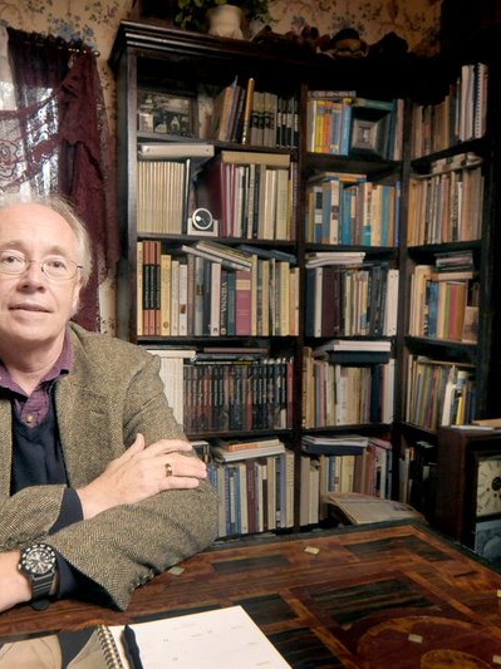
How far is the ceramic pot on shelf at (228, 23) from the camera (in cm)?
231.1
